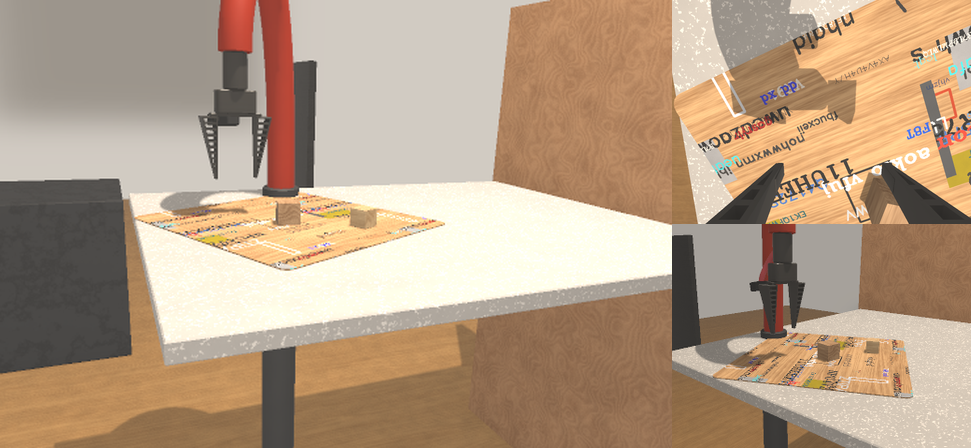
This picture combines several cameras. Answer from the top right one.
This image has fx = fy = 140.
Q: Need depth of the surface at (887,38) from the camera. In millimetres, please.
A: Looks like 160 millimetres.
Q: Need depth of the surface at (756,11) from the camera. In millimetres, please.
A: Looks like 158 millimetres.
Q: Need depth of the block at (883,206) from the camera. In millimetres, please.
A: Looks like 161 millimetres.
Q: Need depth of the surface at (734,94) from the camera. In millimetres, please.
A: Looks like 175 millimetres.
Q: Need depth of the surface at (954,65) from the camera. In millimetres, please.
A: Looks like 165 millimetres.
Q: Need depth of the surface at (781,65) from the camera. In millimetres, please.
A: Looks like 167 millimetres.
